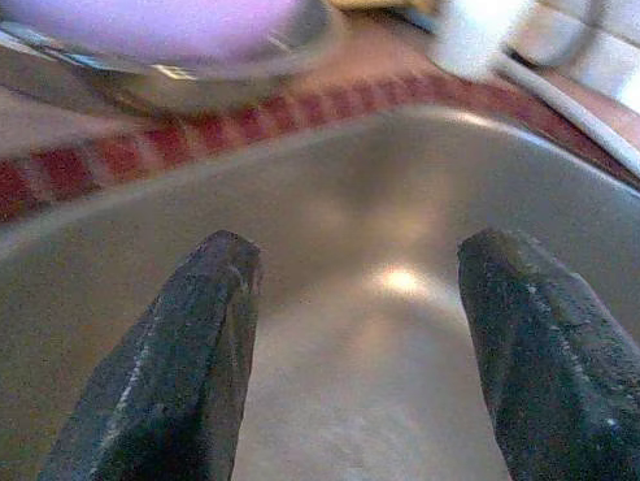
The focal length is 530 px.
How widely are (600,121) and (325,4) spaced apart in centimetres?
16.3

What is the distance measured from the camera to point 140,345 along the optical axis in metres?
0.065

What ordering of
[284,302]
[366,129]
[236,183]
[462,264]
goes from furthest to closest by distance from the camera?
1. [284,302]
2. [366,129]
3. [236,183]
4. [462,264]

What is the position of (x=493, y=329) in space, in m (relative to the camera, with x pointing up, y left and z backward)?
(-0.014, -0.028, -0.085)

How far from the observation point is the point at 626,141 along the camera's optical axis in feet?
0.956

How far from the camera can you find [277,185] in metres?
0.241

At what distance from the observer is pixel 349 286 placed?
1.092 ft

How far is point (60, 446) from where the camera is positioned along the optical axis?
58mm

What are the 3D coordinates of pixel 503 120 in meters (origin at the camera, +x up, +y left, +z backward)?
(0.068, -0.103, -0.292)

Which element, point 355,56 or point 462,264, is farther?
point 355,56

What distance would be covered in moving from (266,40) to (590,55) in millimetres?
241

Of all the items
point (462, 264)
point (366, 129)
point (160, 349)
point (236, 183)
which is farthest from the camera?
point (366, 129)

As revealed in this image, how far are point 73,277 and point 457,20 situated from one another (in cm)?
23.6

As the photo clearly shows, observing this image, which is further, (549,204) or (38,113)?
(549,204)

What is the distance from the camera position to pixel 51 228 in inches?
6.52

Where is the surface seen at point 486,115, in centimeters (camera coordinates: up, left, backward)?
(7.1, -9.4, -29.3)

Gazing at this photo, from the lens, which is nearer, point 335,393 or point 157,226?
point 157,226

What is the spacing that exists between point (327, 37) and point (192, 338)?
7.02 inches

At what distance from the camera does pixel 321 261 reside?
1.026 ft

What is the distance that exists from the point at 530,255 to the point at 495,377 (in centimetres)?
2.0

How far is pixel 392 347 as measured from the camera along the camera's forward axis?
0.329 m

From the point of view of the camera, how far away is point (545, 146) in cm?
28.5
